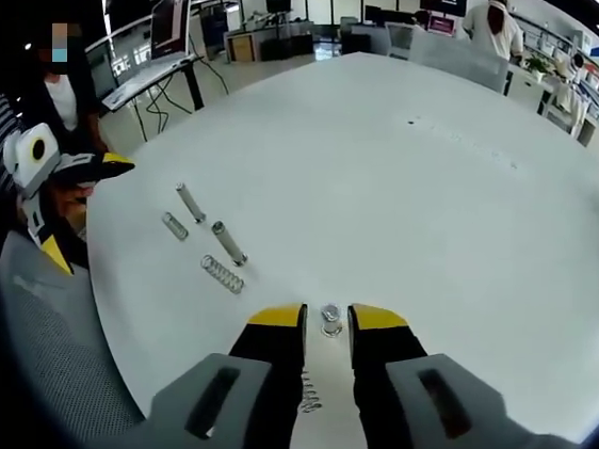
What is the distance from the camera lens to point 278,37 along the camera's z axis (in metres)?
3.286

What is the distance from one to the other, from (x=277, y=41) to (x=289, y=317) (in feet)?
15.997

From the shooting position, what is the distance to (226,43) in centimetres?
348.1

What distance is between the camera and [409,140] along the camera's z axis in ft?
1.161

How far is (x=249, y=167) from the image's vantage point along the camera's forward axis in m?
0.340

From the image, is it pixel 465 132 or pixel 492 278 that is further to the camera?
pixel 465 132

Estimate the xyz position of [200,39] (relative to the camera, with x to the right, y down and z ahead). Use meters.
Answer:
(-2.437, -4.217, 3.562)

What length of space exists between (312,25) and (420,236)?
5073mm

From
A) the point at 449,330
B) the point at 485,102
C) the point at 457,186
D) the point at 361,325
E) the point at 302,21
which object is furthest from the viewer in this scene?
the point at 302,21

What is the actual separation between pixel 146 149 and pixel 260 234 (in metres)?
0.442

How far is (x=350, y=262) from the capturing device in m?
0.214

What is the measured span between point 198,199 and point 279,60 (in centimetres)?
432.5

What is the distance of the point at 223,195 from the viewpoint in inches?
11.94

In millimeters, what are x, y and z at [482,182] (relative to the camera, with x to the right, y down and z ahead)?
(284, -63, 264)

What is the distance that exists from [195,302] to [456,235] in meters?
0.293

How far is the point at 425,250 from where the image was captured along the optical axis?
210 millimetres

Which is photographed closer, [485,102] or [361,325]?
[361,325]

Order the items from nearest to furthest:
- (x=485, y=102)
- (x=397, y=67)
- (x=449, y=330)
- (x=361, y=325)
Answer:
(x=361, y=325) → (x=449, y=330) → (x=485, y=102) → (x=397, y=67)

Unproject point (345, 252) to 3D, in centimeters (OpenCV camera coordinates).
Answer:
(4.6, 2.8, 22.3)

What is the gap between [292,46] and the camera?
332.3 cm

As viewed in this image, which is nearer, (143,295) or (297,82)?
(143,295)

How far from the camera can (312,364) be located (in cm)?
15.7

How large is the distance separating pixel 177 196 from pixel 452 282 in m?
0.381
